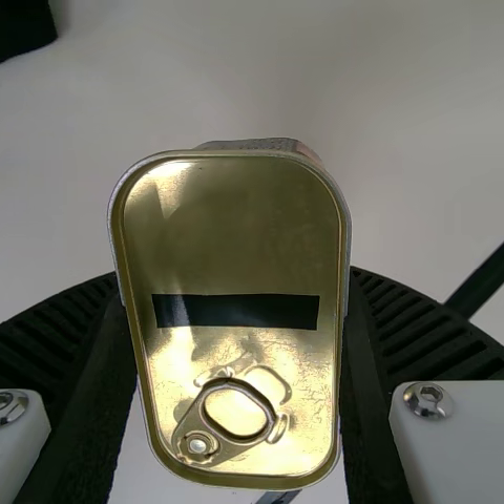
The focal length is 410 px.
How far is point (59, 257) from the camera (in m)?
0.251
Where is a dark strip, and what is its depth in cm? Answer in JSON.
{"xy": [234, 310], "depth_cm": 9.9}
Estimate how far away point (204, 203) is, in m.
0.092
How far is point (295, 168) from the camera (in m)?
0.088
